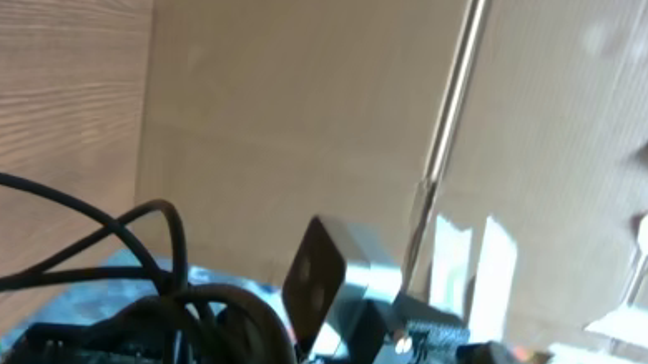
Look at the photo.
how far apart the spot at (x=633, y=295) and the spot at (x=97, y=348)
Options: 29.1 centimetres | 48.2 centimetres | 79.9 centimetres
79.9 centimetres
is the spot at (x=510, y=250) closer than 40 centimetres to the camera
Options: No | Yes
No
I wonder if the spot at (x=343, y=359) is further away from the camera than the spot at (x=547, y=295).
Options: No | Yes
No
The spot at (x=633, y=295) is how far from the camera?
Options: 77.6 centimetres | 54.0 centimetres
77.6 centimetres
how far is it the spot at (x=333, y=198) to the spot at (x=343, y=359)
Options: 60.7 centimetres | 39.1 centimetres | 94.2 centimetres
60.7 centimetres
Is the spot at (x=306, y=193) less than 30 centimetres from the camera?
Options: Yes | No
No
